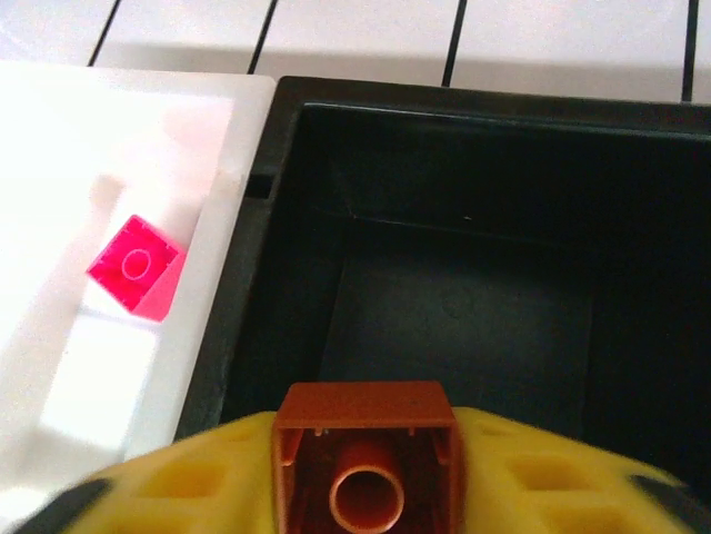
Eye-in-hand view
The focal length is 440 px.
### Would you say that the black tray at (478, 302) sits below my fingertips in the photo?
No

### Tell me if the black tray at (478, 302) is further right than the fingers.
Yes

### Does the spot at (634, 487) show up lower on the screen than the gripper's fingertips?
Yes

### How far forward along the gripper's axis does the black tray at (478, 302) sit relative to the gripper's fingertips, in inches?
Approximately 3.1 in

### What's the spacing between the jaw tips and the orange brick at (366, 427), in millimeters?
Approximately 13 mm

